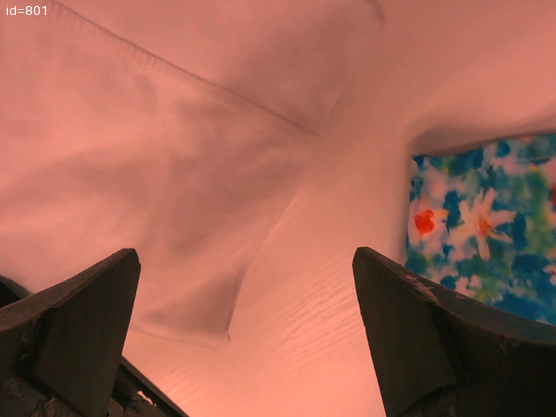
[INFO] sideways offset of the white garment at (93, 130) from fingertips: Left 79 millimeters
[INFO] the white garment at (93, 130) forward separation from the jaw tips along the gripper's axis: 76 millimeters
